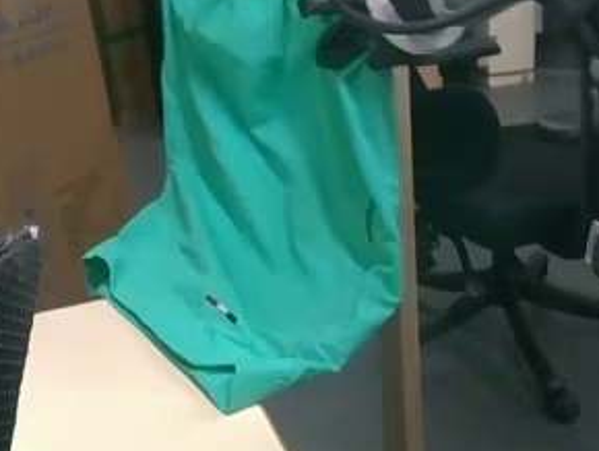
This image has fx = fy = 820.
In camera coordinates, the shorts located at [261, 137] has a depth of 51.6 centimetres.
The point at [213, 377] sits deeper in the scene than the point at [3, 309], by 36.1 centimetres.
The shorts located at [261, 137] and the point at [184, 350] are 14.2 centimetres apart.
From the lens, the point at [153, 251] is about 55.1 centimetres away.
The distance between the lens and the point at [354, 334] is 48.4 centimetres.
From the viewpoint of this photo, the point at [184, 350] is 46.8 centimetres away.
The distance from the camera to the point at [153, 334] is 48.7 centimetres.
